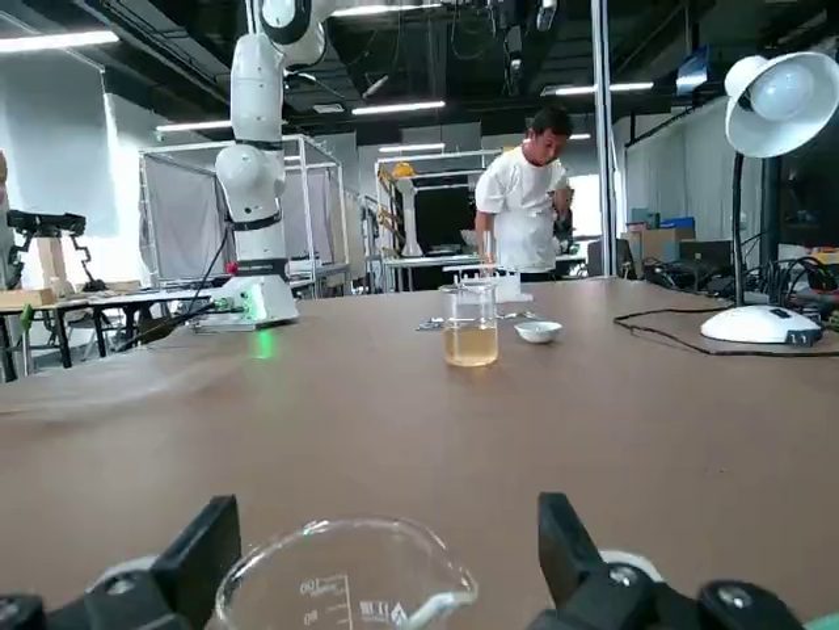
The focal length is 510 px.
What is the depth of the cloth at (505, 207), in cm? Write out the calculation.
Real size: about 35.8 cm
Opposite edges: (476, 203), (554, 215)
Apparent size = sqrt((554 - 476)^2 + (215 - 203)^2) = 79 px
Depth = focal length * real size / apparent size = 510 * 35.8 / 79 = 231.1 cm
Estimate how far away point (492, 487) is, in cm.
32.4
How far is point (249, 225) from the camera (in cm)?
111.4
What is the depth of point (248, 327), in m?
1.106
